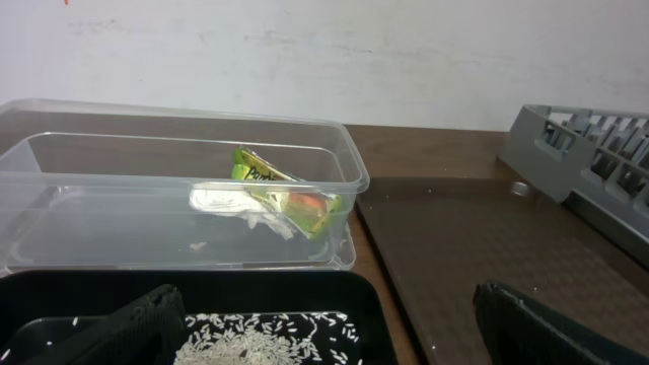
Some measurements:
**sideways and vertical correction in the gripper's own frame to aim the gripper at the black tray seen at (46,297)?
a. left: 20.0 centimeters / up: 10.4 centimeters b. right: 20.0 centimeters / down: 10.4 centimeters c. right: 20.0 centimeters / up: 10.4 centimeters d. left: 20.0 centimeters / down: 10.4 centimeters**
d.

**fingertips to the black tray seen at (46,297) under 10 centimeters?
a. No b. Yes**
a.

